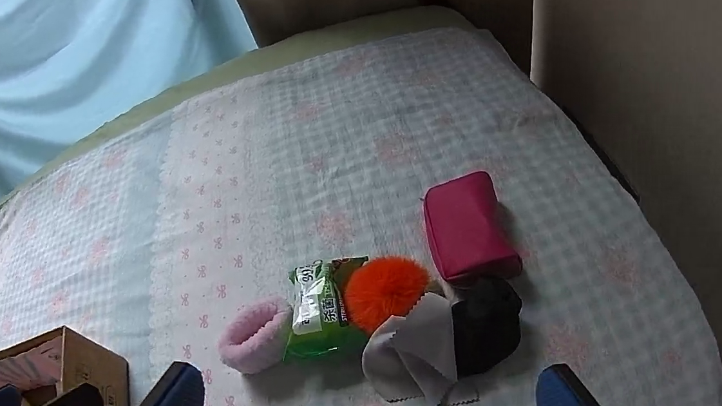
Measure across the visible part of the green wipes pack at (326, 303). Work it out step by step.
Real size ≈ 7.8 cm
Opposite edges: (324, 353), (328, 261)
Size in the image = √((328 − 324)² + (353 − 261)²) = 92 px
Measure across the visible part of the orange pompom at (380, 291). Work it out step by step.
Real size ≈ 6.8 cm
Opposite edges: (348, 315), (419, 264)
Size in the image = √((419 − 348)² + (315 − 264)²) = 87 px
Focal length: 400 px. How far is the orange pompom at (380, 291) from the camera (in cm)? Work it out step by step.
Depth = focal length × real size / size in the image = 400 × 6.8 / 87 = 31.3 cm
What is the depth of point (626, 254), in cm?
31.2
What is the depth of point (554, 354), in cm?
29.2
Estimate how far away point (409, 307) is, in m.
0.293
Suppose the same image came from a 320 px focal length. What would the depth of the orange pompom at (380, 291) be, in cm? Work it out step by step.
Depth = focal length × real size / size in the image = 320 × 6.8 / 87 = 25.0 cm
